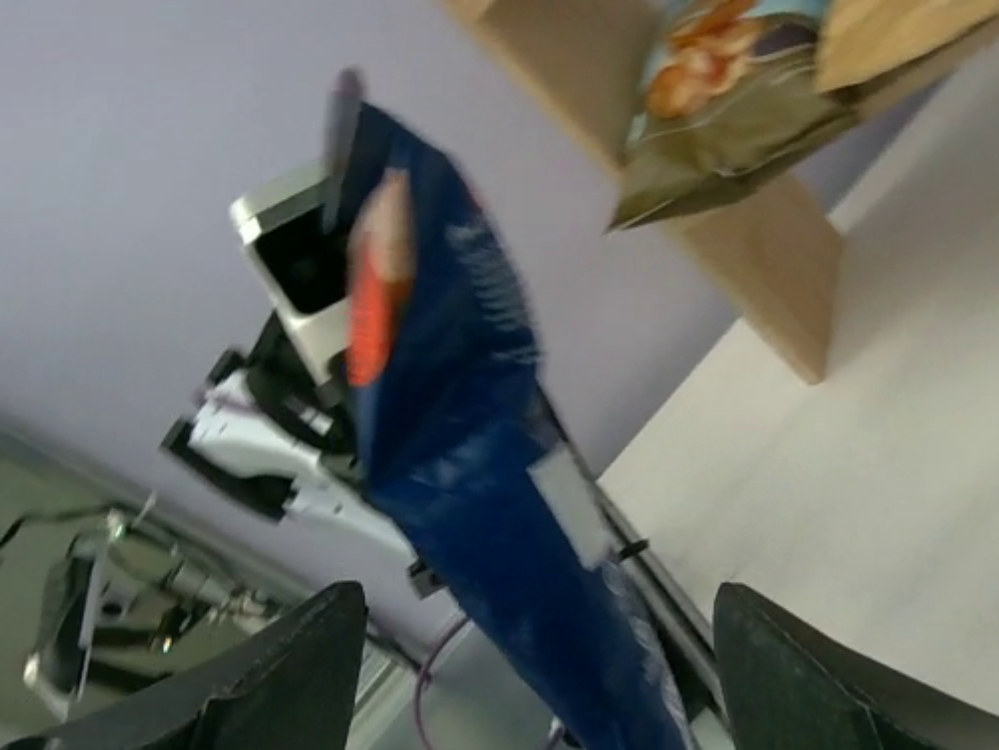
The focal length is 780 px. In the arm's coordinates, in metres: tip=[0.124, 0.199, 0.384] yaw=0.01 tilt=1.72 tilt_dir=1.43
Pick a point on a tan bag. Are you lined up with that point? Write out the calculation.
Tan bag: at (872, 38)
Where the gripper would land if it went straight down: (624, 650)
Error right in the image ≈ 0.158 m
Error up in the image ≈ 0.384 m
Image right, in the arm's axes = (cos(yaw), sin(yaw)) = (cos(0.01), sin(0.01)) = (1.000, 0.010)
Image up, in the arm's axes = (-sin(yaw), cos(yaw)) = (-0.010, 1.000)
Move = error right × image right + error up × image up = 0.158 × (1.000, 0.010) + 0.384 × (-0.010, 1.000) = (0.154, 0.386) m
Goal = tip + move = (0.124, 0.199) + (0.154, 0.386) = (0.278, 0.585) m
Length of the move = √(0.154² + 0.386²) = 0.416 m
Lined up (within 0.02 m)? 0.416 ≥ 0.02, so no
